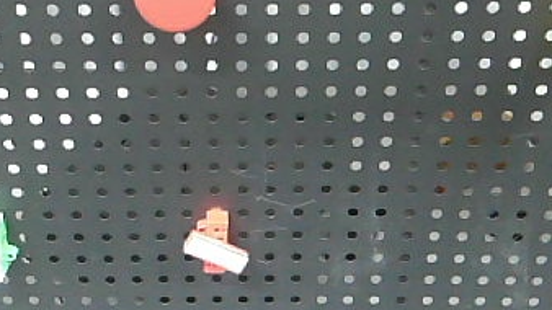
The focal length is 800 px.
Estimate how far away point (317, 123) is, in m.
0.435
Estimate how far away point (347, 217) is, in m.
0.462
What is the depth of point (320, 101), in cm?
42.8
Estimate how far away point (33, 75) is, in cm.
41.9
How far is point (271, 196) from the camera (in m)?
0.455
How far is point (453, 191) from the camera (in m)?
0.453
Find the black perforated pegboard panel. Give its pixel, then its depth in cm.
(102, 67), 41.7 cm
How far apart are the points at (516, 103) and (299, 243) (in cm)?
14.6
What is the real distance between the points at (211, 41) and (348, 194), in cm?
12.1
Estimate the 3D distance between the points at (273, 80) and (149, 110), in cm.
6.9
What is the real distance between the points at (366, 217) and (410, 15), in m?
0.125
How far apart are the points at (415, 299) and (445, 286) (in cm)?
1.9
